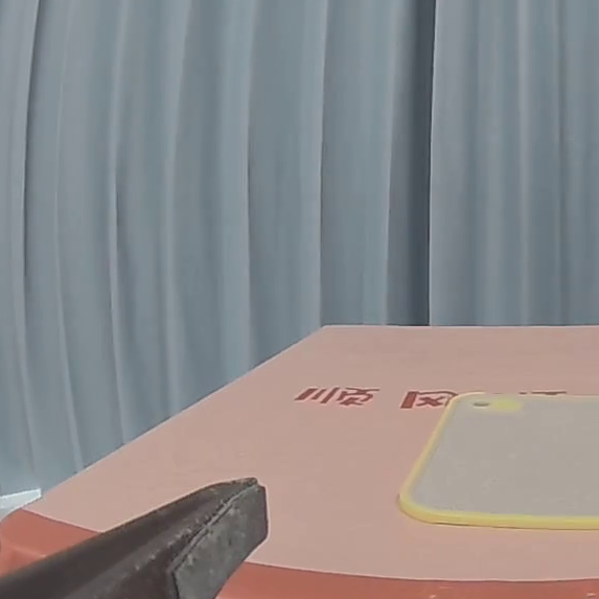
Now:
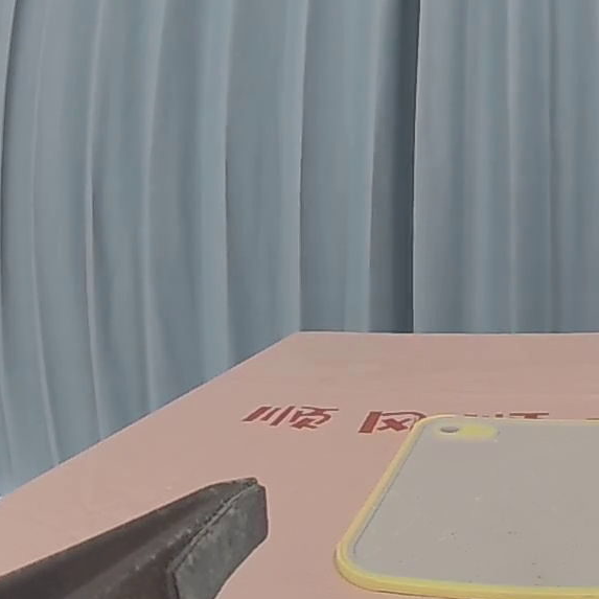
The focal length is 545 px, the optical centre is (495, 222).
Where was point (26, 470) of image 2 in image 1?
[51, 465]
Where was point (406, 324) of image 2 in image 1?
[426, 321]
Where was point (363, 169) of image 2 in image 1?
[381, 172]
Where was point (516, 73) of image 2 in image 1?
[527, 80]
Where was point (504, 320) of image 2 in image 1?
[517, 318]
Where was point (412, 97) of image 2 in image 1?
[427, 103]
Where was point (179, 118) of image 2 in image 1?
[201, 122]
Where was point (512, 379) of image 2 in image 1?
[531, 364]
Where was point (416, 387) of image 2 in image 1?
[447, 371]
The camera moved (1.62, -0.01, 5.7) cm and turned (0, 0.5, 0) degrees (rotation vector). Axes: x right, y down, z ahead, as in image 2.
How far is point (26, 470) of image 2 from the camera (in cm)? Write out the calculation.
Match in image 1: (51, 465)
Lens distortion: too large to triangulate
Depth ≈ 122.0 cm
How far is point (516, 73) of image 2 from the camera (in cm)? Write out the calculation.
Match in image 1: (527, 80)
Lens distortion: small
Without the rotation = (527, 80) rotated by (0, -0.5, 0) degrees = (522, 80)
Parallax in y = 80 − 73 = 7 px, too small to triangulate
Depth ≈ 119.5 cm
